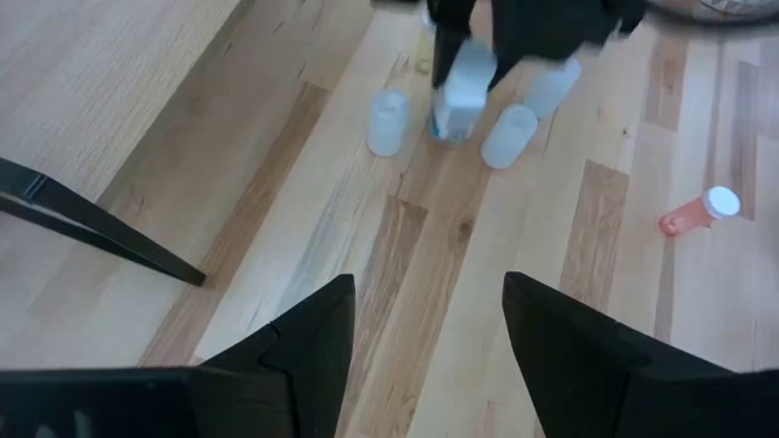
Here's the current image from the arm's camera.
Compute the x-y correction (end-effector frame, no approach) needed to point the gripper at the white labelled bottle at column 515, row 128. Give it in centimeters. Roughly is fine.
right by 9; up by 2
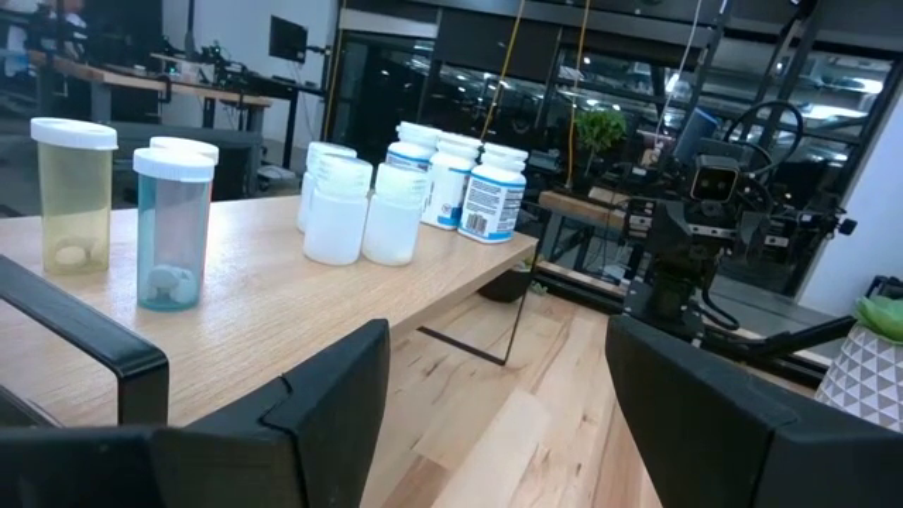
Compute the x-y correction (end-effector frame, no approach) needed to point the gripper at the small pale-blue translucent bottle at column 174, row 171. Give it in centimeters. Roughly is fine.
left by 11; up by 3
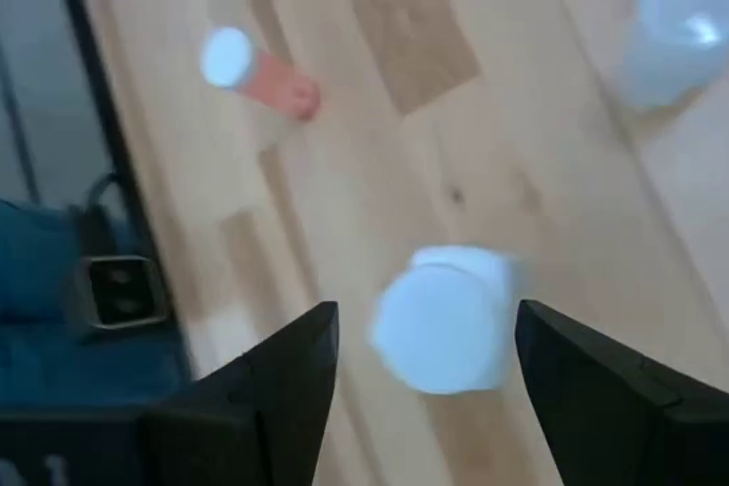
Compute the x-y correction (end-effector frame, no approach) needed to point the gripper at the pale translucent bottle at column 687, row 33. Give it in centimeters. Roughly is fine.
right by 8; up by 7
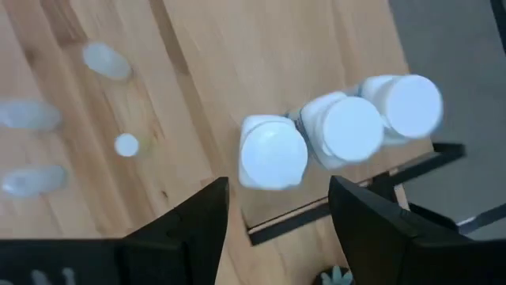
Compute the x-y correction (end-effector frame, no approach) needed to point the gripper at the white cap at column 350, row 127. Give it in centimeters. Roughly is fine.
right by 5; up by 1
